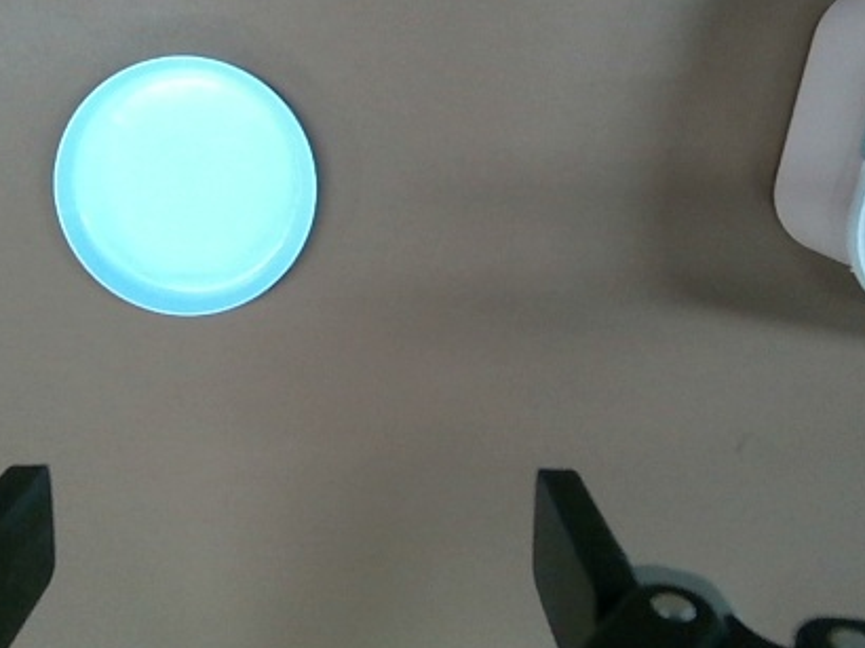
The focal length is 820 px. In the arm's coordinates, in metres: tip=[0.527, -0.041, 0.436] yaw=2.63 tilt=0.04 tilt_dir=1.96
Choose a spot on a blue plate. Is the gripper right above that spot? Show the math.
Blue plate: pixel (184, 163)
Spot straight below the gripper: (310, 224)
Offset right in the image ~ -0.089 m
Offset up in the image ~ 0.046 m
Image right, in the arm's axes = (cos(yaw), sin(yaw)) = (cos(2.63), sin(2.63)) = (-0.872, 0.490)
Image up, in the arm's axes = (-sin(yaw), cos(yaw)) = (-0.490, -0.872)
Move = offset right * image right + offset up * image up = -0.089 * (-0.872, 0.490) + 0.046 * (-0.490, -0.872) = (0.055, -0.084) m
New position = tip + move = (0.527, -0.041) + (0.055, -0.084) = (0.582, -0.125) m
Length of the move = sqrt(0.055**2 + (-0.084)**2) = 0.100 m
Lined up (within 0.02 m)? 0.100 >= 0.02, so no
